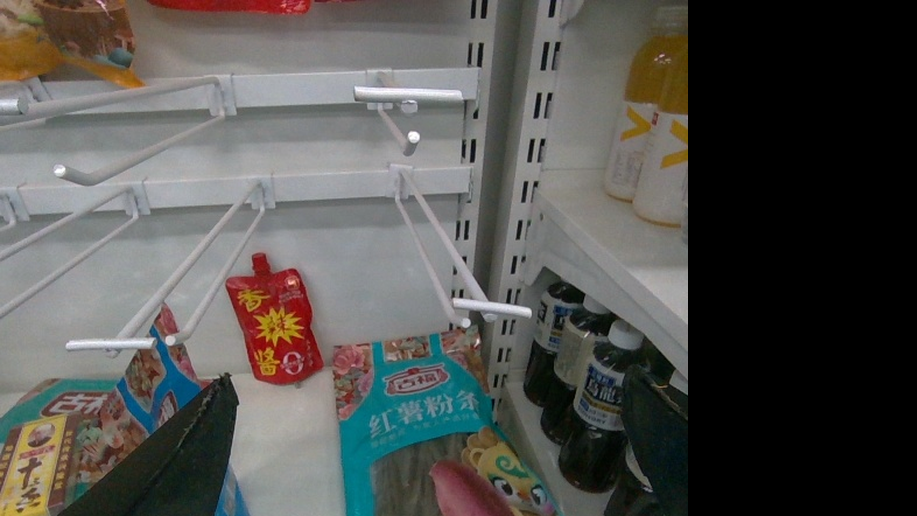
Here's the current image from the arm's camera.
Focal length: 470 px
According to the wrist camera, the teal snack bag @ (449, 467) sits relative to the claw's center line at 29.6 cm down.
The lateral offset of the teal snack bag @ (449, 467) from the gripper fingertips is 5.4 cm to the right.
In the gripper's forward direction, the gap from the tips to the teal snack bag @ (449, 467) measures 22.2 cm.
